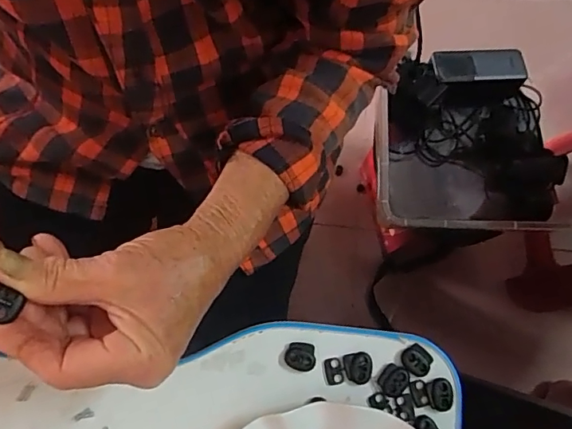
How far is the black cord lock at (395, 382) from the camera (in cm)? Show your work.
Edge pixels: (403, 367), (383, 394)
Physical span ≈ 2.3 cm
Span in the image = sqrt((403 - 383)^2 + (394 - 367)^2) = 34 px
Focal length ≈ 480 px
Distance from the camera = focal length * physical span / span in the image = 480 * 2.3 / 34 = 32.5 cm
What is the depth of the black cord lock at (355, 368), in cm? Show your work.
Edge pixels: (358, 352), (358, 384)
Physical span ≈ 2.3 cm
Span in the image = 384 - 352 = 32 px
Distance from the camera = focal length * physical span / span in the image = 480 * 2.3 / 32 = 34.5 cm
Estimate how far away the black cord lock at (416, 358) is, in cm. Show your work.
Edge pixels: (404, 349), (428, 373)
Physical span ≈ 2.4 cm
Span in the image = sqrt((428 - 404)^2 + (373 - 349)^2) = 34 px
Distance from the camera = focal length * physical span / span in the image = 480 * 2.4 / 34 = 33.9 cm
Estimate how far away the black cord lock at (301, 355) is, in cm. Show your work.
Edge pixels: (283, 357), (315, 357)
Physical span ≈ 2.2 cm
Span in the image = 315 - 283 = 32 px
Distance from the camera = focal length * physical span / span in the image = 480 * 2.2 / 32 = 33.0 cm
